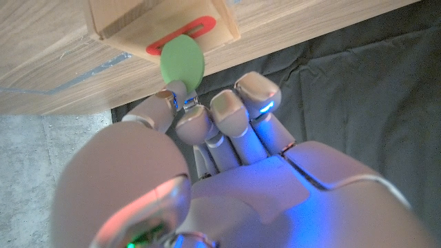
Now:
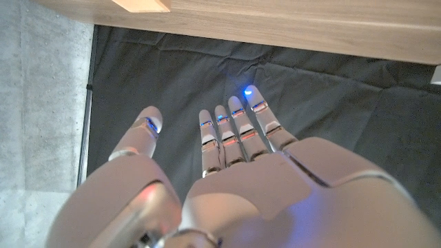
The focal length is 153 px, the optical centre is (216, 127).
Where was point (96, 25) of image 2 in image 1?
[112, 109]
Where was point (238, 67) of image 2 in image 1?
[276, 81]
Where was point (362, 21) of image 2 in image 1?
out of view
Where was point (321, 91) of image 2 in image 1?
[397, 60]
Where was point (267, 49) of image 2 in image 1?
[303, 45]
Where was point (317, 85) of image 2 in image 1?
[387, 54]
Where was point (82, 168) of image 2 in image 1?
out of view
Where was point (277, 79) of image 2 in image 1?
[330, 72]
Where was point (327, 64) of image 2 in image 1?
[390, 26]
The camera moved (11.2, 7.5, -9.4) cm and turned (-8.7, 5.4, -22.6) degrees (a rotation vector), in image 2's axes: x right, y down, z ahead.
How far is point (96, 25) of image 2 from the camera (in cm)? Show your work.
Match in image 1: (112, 109)
Lens distortion: small, but non-square pixels can throw off triangulation
Depth by eye ~ 71.2 cm
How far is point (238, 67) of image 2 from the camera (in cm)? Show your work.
Match in image 1: (276, 81)
Lens distortion: small, but non-square pixels can throw off triangulation
Depth by eye ~ 56.7 cm
